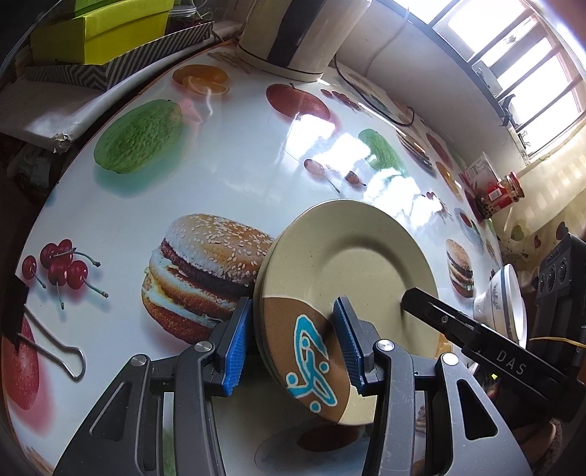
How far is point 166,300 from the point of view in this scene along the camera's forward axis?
0.113 metres

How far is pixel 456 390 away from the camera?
4.6 centimetres

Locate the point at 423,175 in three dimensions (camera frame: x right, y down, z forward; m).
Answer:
(0.206, -0.109, 0.295)

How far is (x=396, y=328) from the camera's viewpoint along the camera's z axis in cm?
14.0

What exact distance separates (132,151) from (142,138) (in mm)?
14

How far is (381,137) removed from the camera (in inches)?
10.95

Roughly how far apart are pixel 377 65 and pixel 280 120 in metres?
0.415

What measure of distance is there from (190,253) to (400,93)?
597mm

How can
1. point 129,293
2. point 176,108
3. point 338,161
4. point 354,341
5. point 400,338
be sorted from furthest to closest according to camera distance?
point 338,161, point 176,108, point 400,338, point 129,293, point 354,341

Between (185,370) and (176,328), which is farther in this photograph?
(176,328)

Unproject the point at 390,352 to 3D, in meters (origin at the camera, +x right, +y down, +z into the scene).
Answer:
(0.036, 0.039, 0.070)

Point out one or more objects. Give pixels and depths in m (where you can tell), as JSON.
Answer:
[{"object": "binder clip", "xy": [48, 348]}, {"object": "fruit-print table", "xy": [234, 161], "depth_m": 0.163}]

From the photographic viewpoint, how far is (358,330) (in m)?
0.087

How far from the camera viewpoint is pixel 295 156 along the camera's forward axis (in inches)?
7.49

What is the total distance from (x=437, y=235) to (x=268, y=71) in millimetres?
312

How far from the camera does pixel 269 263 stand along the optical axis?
0.357 ft

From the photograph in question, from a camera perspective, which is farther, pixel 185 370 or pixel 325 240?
pixel 325 240

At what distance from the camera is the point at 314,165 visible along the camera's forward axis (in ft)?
0.643
